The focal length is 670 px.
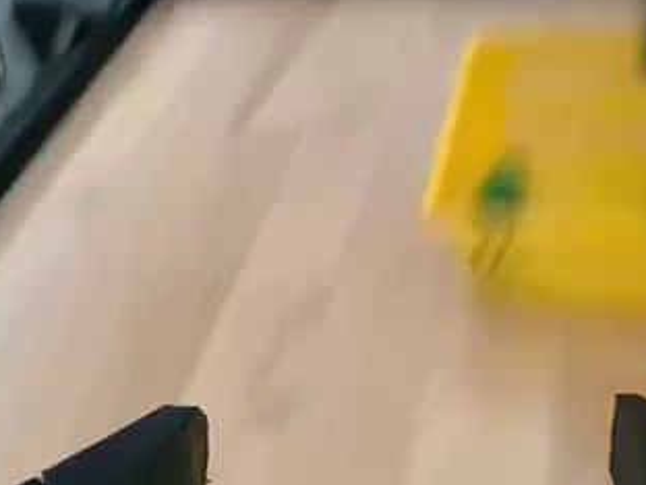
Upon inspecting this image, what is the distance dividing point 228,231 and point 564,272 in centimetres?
15.9

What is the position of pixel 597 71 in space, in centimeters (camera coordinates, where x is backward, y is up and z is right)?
(-27.9, 7.0, 11.3)

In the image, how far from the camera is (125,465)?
0.252 ft

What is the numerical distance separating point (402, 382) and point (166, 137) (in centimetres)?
20.8

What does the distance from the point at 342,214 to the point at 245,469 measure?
0.417 ft

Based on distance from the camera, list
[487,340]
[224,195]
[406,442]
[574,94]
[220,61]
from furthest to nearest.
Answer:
[220,61]
[224,195]
[574,94]
[487,340]
[406,442]

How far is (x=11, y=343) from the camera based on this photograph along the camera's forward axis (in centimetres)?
30.0

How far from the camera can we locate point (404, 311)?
26.9cm

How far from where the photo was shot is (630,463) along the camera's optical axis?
9.4 cm

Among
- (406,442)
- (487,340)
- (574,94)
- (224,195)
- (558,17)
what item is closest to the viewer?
(406,442)

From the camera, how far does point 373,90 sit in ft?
1.224

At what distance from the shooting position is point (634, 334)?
0.240 meters

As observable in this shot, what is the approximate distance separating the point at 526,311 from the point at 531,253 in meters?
0.041

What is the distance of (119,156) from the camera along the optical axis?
379mm

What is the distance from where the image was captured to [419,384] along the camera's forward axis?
0.245 m

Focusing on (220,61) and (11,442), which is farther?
(220,61)

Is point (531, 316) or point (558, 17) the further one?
point (558, 17)

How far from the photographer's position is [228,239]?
0.317 m

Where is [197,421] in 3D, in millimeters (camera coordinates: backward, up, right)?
(-95, -26, -18)

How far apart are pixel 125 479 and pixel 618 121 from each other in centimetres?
27.3

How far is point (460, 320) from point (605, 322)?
0.177 feet

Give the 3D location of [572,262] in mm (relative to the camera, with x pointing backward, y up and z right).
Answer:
(-220, -7, 83)
